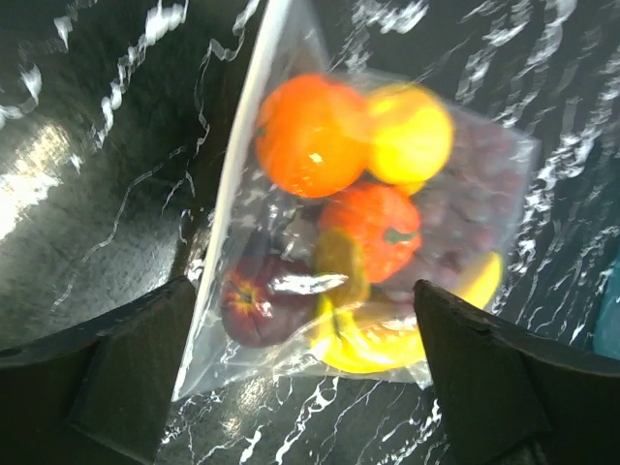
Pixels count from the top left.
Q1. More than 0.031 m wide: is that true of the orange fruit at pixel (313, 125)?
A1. Yes.

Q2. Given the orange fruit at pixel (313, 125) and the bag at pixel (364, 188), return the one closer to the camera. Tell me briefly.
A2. Going with the orange fruit.

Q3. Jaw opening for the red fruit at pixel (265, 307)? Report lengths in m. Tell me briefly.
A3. Around 0.060 m across.

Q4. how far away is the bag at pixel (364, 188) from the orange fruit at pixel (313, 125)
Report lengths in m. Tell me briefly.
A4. Straight line: 0.074 m.

